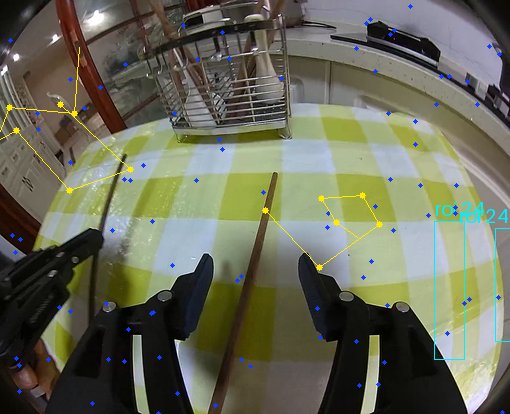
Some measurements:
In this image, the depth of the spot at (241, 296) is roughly 0.137 m.
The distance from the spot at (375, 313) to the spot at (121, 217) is 0.256 m.
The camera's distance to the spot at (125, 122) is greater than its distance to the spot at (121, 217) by 0.563 m.
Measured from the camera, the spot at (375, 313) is 0.067 m away.
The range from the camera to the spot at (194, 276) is 0.093 m.
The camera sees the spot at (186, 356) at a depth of 0.113 m.
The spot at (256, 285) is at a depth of 0.141 m.
